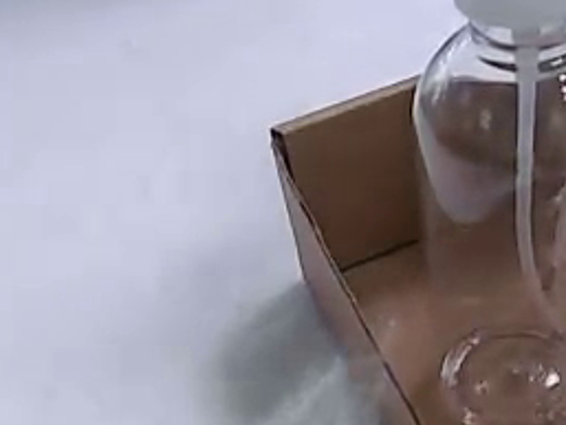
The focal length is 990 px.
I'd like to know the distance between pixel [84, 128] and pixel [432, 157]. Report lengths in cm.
17.2 cm.
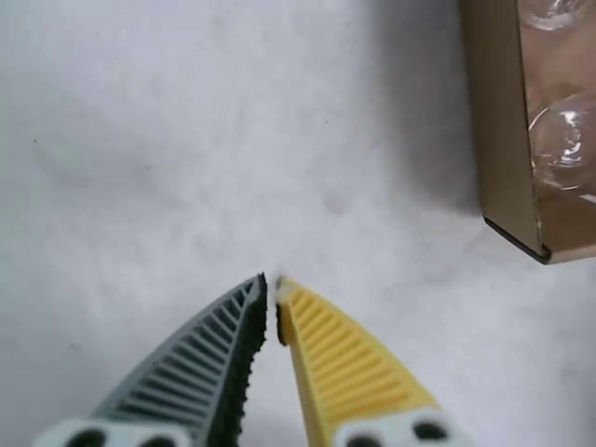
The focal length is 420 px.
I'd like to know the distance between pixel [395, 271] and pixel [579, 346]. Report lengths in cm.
9.6 cm.
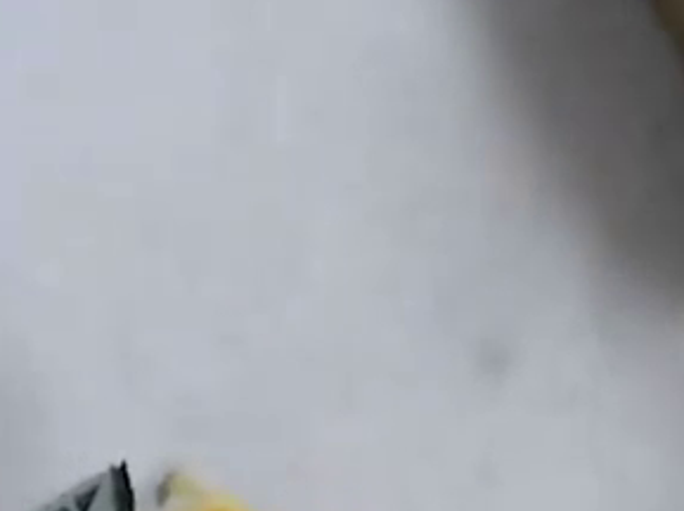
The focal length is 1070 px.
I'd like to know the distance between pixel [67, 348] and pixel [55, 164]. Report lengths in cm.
4.7 cm.
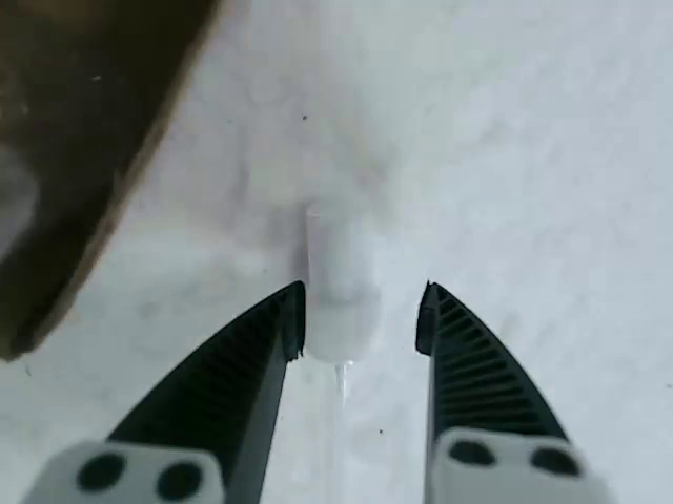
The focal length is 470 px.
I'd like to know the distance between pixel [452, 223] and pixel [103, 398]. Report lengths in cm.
13.0 cm.
